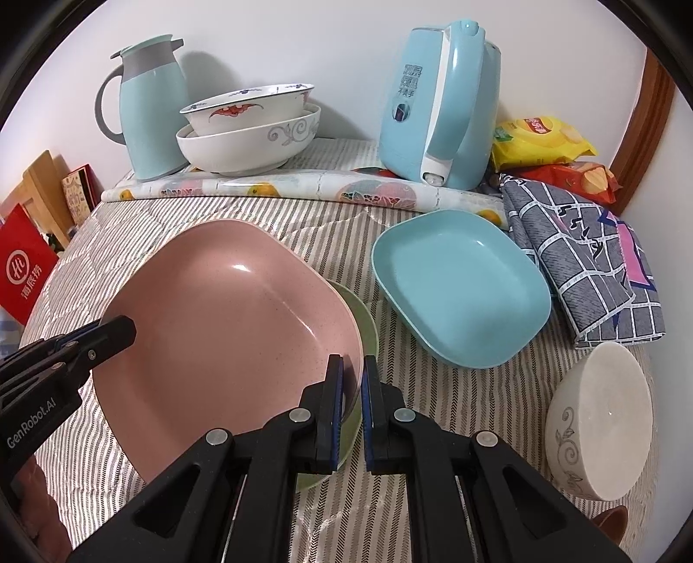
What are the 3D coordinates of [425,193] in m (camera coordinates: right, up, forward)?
(0.075, 0.103, 0.251)

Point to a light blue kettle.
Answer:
(438, 104)

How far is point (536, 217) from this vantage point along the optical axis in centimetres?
19.8

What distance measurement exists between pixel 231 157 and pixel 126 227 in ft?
0.594

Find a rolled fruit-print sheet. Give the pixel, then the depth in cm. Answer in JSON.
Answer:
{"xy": [303, 189], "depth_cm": 26.0}

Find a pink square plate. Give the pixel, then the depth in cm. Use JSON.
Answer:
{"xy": [225, 329], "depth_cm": 13.9}

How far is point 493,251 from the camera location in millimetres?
227

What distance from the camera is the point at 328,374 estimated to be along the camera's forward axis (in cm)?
10.1

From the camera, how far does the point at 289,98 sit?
22.8cm

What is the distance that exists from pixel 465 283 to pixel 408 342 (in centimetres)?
7.7

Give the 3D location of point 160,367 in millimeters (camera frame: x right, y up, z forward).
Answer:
(-112, -42, 124)

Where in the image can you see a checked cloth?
(585, 260)

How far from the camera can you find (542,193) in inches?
8.58

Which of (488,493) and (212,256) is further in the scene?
(212,256)

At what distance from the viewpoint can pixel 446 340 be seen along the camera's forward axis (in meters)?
0.186

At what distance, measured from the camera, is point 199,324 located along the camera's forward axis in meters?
0.139

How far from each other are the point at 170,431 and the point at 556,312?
328 mm

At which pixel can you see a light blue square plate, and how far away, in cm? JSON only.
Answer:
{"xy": [459, 286], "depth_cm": 21.3}

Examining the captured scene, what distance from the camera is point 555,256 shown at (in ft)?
0.590

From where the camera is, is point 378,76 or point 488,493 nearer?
point 488,493

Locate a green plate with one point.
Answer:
(368, 321)

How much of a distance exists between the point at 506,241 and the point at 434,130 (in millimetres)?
122

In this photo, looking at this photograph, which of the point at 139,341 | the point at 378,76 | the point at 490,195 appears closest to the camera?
the point at 139,341
